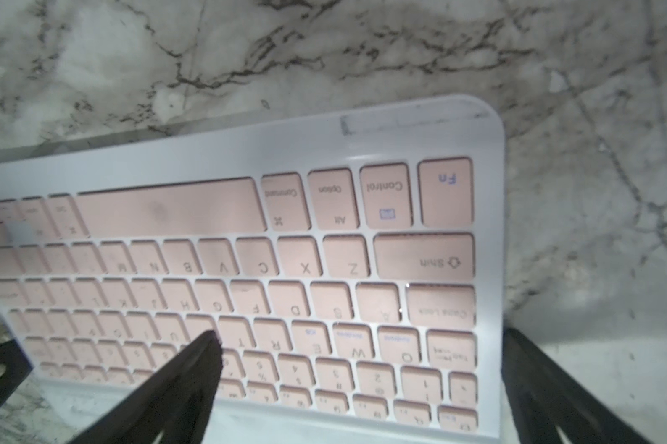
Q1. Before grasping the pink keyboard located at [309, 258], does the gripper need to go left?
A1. yes

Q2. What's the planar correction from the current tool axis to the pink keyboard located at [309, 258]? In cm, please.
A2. left by 1.7 / up by 3.1

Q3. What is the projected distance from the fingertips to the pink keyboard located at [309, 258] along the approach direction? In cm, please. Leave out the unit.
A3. 0.8

